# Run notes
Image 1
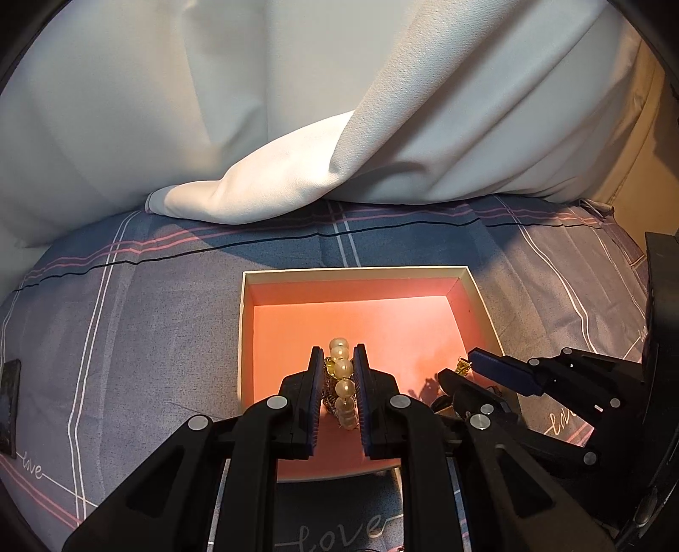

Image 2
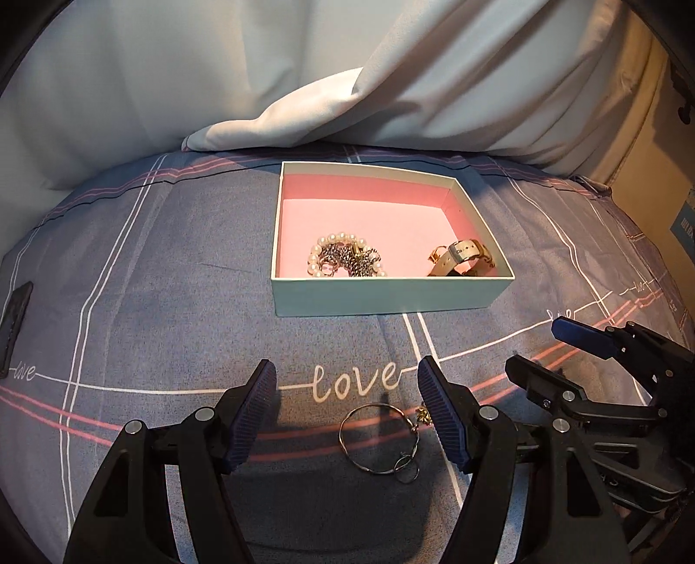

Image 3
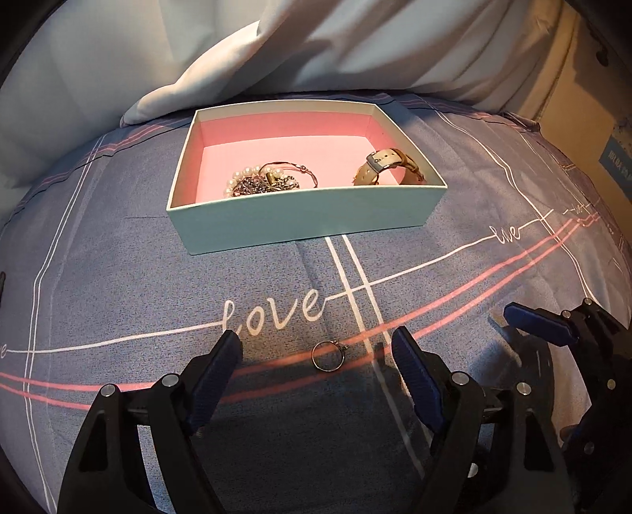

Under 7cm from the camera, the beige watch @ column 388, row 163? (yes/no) no
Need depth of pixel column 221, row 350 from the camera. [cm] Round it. 9
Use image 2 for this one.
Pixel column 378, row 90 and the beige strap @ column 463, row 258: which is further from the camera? pixel column 378, row 90
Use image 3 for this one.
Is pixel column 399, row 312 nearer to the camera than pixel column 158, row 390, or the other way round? pixel column 158, row 390
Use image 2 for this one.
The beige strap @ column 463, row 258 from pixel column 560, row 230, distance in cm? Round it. 30
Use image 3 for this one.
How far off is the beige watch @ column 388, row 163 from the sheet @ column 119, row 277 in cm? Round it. 22
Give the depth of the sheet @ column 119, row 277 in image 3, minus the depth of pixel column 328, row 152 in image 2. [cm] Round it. -21
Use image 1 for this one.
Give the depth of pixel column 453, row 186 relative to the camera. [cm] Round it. 24
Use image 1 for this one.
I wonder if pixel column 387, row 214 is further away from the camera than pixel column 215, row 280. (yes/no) yes
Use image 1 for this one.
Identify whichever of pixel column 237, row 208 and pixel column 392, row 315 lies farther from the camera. pixel column 392, row 315
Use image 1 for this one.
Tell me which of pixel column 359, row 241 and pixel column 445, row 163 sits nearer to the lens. pixel column 445, row 163
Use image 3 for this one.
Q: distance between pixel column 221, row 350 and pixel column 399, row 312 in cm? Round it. 11
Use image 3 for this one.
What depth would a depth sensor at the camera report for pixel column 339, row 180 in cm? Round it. 22
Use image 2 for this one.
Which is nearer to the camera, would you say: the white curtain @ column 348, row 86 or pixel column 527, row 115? white curtain @ column 348, row 86
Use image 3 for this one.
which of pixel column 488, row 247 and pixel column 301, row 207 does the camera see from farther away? pixel column 488, row 247
